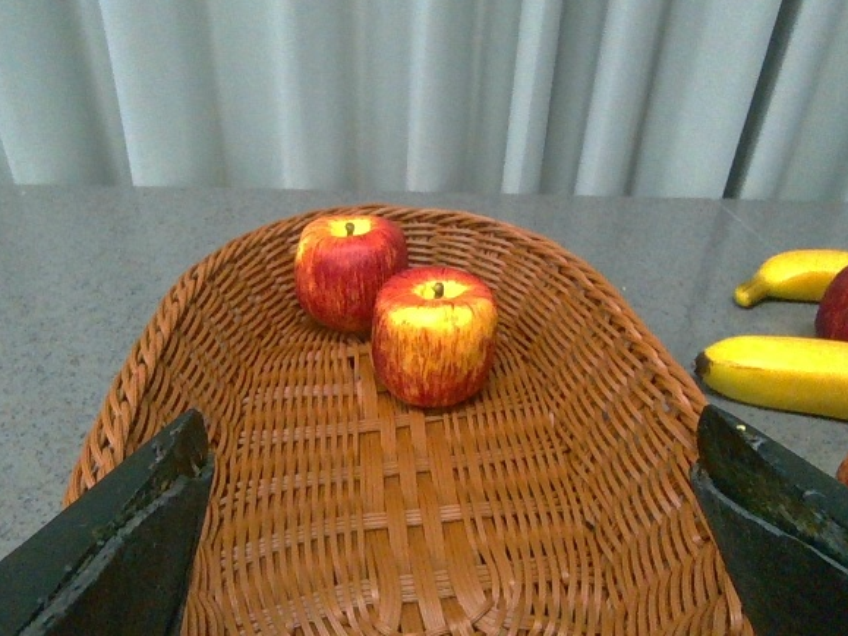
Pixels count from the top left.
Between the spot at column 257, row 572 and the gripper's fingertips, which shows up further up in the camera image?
the gripper's fingertips
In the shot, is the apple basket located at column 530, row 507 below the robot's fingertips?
yes
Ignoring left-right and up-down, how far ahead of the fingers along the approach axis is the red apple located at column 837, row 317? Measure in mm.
224 millimeters
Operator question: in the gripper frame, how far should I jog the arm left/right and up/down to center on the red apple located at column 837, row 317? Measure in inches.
right by 10.5 inches, down by 4.8 inches
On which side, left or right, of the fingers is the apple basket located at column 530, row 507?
right
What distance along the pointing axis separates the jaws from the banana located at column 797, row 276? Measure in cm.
30.0 centimeters
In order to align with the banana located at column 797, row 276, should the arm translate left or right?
right
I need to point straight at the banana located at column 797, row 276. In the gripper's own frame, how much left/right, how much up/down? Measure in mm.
right by 294 millimeters, down by 135 millimeters
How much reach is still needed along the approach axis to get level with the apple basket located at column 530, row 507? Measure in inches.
3.8 inches
